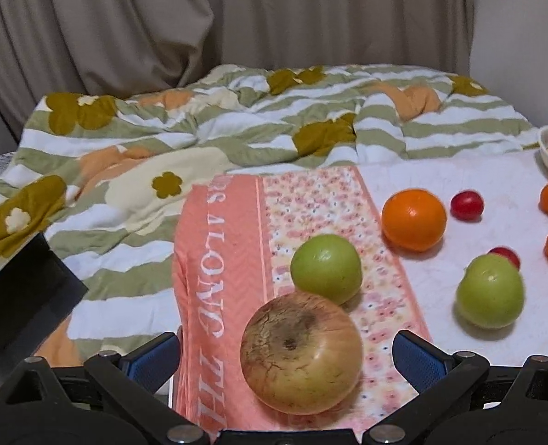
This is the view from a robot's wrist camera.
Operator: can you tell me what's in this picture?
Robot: a dark gripper with blue pads is reaching toward round, fruit-like objects in green, orange, red and yellow-brown on pink and white surfaces, with a patterned bedspread and grey-brown curtains behind.
Operator: What's the range from the camera to point (278, 99)? I need it in cm.
Robot: It's 104 cm away.
Operator: What depth does the camera see the yellow-brown apple at (302, 353) at? I need it in cm.
Robot: It's about 16 cm away.
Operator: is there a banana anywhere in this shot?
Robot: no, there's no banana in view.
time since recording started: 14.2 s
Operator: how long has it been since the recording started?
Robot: 14.2 seconds
